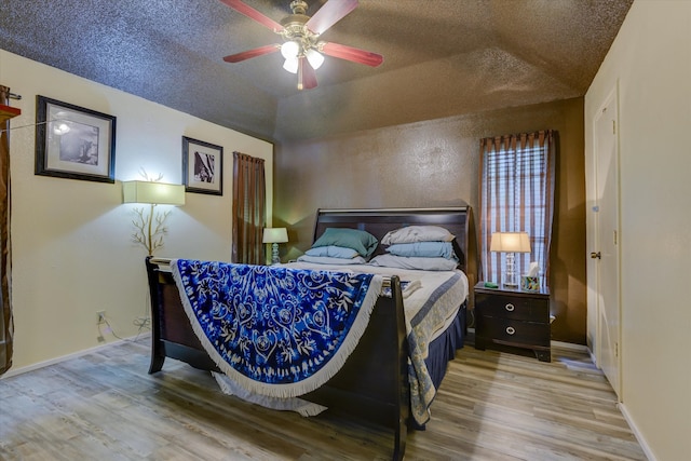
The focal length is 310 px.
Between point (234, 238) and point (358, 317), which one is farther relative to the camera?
point (234, 238)

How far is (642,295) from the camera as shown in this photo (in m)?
1.71

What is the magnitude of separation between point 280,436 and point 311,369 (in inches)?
18.1

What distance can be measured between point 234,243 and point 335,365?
3.18 m

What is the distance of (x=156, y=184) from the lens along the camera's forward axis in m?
3.17

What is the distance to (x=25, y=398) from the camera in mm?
2152

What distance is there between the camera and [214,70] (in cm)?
342

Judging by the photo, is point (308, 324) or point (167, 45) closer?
point (308, 324)

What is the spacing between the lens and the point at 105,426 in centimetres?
186

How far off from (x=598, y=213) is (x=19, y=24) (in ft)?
15.7

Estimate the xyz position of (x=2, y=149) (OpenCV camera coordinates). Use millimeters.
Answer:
(-2607, -616, 2391)

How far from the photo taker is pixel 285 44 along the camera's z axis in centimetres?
217

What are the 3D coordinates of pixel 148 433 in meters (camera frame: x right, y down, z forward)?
(-1.13, 1.16, 1.80)

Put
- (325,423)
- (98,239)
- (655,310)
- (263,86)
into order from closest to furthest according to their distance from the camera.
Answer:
1. (655,310)
2. (325,423)
3. (98,239)
4. (263,86)

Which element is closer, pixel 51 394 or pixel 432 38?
pixel 51 394

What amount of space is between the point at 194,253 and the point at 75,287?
1238 mm

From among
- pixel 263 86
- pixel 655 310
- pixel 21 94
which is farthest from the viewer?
pixel 263 86

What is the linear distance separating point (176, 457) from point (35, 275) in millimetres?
2177

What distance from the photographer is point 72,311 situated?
2.88 meters

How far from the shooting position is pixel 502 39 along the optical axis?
8.90ft

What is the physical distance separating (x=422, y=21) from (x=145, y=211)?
329cm

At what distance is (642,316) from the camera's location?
1.71 m

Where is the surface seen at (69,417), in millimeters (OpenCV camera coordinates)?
(-1710, 1158, 1949)
